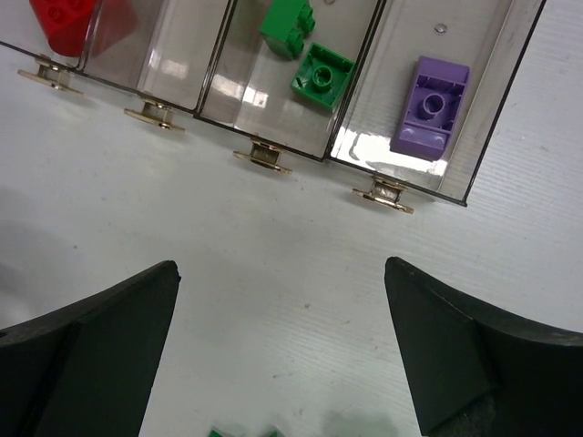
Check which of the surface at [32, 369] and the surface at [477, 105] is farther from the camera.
The surface at [477, 105]
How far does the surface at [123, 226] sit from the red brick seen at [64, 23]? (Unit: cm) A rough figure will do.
Approx. 15 cm
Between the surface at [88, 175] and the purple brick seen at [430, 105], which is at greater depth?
The surface at [88, 175]
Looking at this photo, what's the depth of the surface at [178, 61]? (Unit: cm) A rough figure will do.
Approx. 27 cm
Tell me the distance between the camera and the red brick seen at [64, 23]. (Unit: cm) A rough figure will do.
Approx. 24 cm
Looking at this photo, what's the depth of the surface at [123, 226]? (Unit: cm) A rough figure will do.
Approx. 29 cm
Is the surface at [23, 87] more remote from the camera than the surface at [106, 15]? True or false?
True
